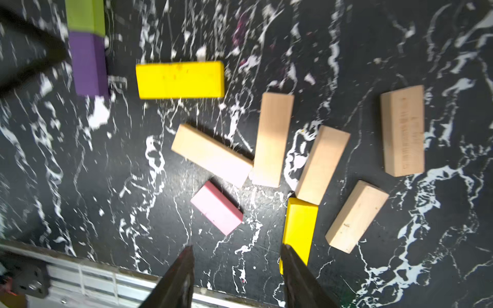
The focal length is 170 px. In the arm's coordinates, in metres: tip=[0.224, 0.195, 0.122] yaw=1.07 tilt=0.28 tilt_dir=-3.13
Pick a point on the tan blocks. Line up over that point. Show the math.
Tan blocks: pixel (272, 138)
Spot straight below the gripper: (252, 184)
Error right in the picture ≈ 0.019 m
Error up in the picture ≈ 0.049 m
Picture right, in the arm's axes = (cos(yaw), sin(yaw)) = (cos(1.07), sin(1.07)) = (0.480, 0.877)
Picture up, in the arm's axes = (-sin(yaw), cos(yaw)) = (-0.877, 0.480)
Move = error right * picture right + error up * picture up = 0.019 * (0.480, 0.877) + 0.049 * (-0.877, 0.480) = (-0.034, 0.040) m
Target = tip + move = (0.224, 0.195) + (-0.034, 0.040) = (0.190, 0.235) m
Length of the move = sqrt((-0.034)^2 + 0.040^2) = 0.052 m
Lined up before moving (within 0.02 m)? 0.052 >= 0.02, so no
